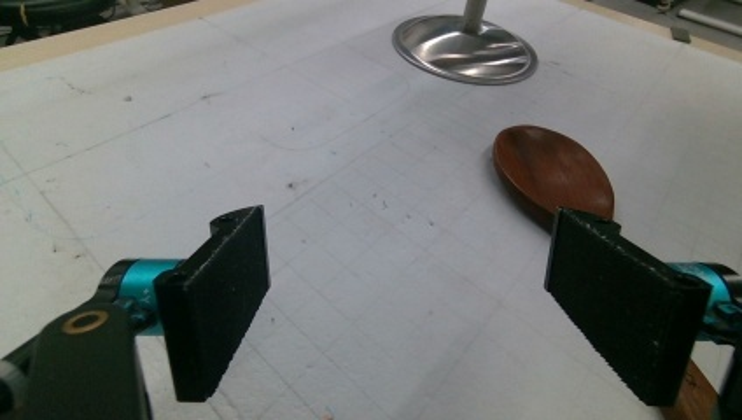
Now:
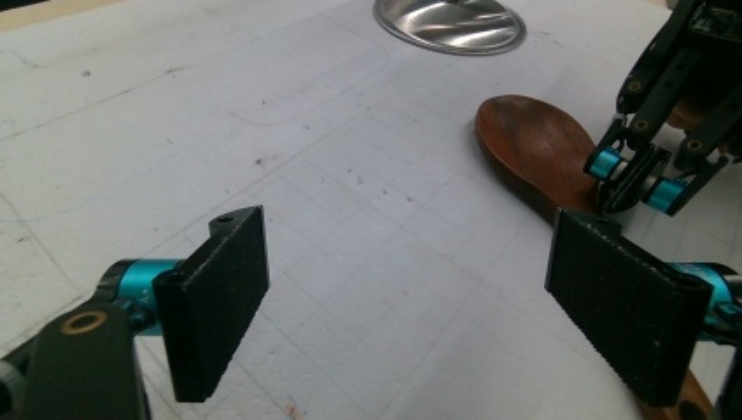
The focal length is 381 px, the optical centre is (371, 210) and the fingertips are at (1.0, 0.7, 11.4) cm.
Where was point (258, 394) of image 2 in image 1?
[298, 405]
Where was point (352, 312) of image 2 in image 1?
[382, 330]
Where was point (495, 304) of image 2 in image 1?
[514, 325]
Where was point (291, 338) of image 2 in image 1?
[327, 353]
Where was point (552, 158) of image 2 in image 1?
[566, 186]
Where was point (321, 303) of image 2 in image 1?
[353, 321]
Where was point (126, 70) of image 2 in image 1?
[165, 96]
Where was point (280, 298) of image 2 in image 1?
[316, 316]
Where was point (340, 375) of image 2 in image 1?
[373, 389]
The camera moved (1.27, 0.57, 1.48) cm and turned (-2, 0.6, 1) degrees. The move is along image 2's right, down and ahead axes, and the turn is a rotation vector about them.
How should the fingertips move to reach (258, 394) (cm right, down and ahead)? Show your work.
In image 1: (298, 405)
Lens distortion: small
With the camera's turn undone = (298, 405) rotated by (2, -0.6, -1) degrees = (298, 390)
Shift in x = 298 − 258 = 40 px
Pixels from centre = 298 − 371 = -73 px
Depth = (focal length × move right − pixels from centre × move ahead) / shift = (381 × 1.27 − (-73) × 1.48) / 40 = (483.87 − (-108.04)) / 40 = 591.91 / 40 = 14.8 cm
Right of the camera = (x − centre x) × depth / focal length = (258 − 371) × 14.8 / 381 = -4.4 cm
Down from the camera = (y − centre y) × depth / focal length = (394 − 210) × 14.8 / 381 = 7.1 cm
From the fingertips = (right, down, depth) − fingertips = (-4.4, 7.1, 14.8) − (1.0, 0.7, 11.4) = (-5.4, 6.4, 3.4) cm
Would closing now pinch that exact spot? no
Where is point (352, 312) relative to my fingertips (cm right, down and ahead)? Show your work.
In image 1: (382, 330)
Lens distortion: small
With the camera's turn undone = (382, 330) rotated by (2, -0.6, -1) degrees = (380, 315)
Shift in x = 380 − 352 = 28 px
Pixels from centre = 380 − 371 = 9 px
Depth = (focal length × move right − pixels from centre × move ahead) / shift = (381 × 1.27 − 9 × 1.48) / 28 = (483.87 − 13.32) / 28 = 470.55 / 28 = 16.8 cm
Right of the camera = (x − centre x) × depth / focal length = (352 − 371) × 16.8 / 381 = -0.8 cm
Down from the camera = (y − centre y) × depth / focal length = (312 − 210) × 16.8 / 381 = 4.5 cm
From the fingertips = (right, down, depth) − fingertips = (-0.8, 4.5, 16.8) − (1.0, 0.7, 11.4) = (-1.8, 3.8, 5.4) cm
Would closing now pinch that exact spot? no
